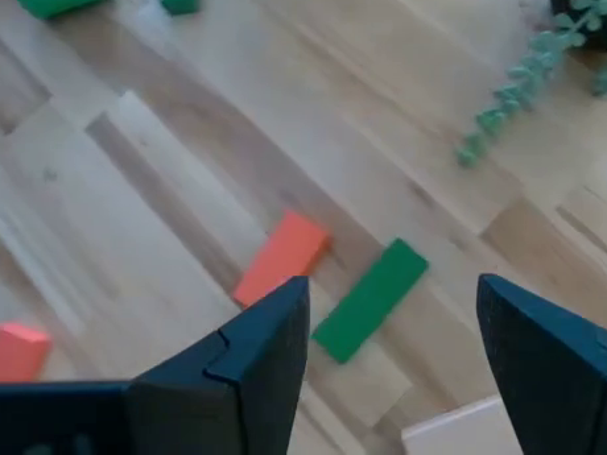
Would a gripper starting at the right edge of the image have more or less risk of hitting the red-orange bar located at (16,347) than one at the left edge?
less
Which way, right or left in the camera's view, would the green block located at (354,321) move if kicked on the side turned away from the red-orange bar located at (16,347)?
left
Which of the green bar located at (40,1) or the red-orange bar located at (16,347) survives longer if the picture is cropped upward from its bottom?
the green bar
